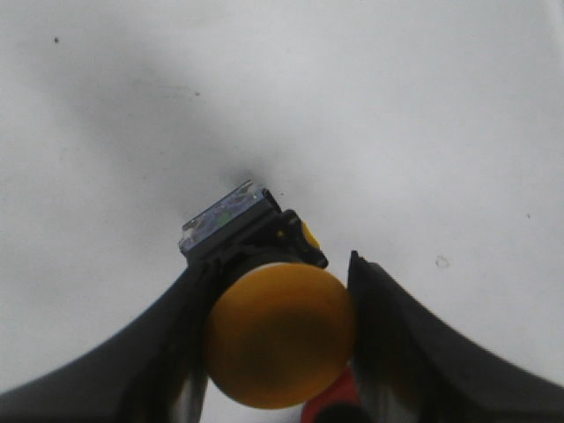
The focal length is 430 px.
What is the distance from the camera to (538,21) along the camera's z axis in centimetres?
20.9

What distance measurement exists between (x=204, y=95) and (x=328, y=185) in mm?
70

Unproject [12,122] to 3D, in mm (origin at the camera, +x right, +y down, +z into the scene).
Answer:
(-100, -26, 161)

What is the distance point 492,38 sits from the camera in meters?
0.205

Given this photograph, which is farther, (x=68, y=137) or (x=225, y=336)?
(x=68, y=137)

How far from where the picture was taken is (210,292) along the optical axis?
11.5 cm

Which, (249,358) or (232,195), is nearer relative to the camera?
(249,358)

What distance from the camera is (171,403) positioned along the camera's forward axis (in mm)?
80

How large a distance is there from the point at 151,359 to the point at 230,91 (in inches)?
5.04

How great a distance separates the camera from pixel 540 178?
0.772ft

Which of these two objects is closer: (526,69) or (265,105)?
(265,105)

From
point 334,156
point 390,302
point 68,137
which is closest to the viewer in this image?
point 390,302

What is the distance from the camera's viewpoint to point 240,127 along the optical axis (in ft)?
0.605

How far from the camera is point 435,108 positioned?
207 mm

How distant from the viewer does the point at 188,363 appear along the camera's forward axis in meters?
0.091

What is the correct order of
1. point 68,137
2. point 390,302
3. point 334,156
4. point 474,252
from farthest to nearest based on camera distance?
point 474,252 → point 334,156 → point 68,137 → point 390,302

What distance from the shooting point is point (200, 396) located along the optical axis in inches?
4.15

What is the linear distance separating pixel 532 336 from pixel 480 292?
5.5cm

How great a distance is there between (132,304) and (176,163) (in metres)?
0.066

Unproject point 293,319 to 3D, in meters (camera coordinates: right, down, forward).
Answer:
(0.003, 0.030, 0.103)

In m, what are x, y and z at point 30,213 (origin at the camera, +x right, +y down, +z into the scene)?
(-0.099, 0.009, 0.170)

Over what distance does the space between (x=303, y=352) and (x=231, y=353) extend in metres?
0.017

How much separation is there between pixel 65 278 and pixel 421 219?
6.60 inches
